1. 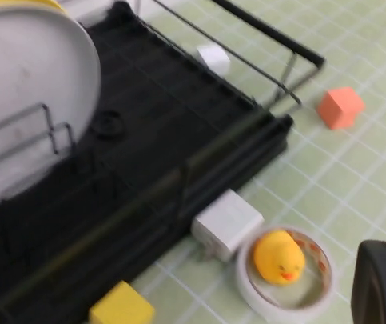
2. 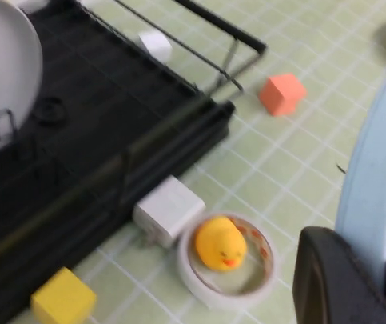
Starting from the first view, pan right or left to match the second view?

right

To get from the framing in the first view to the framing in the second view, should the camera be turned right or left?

right

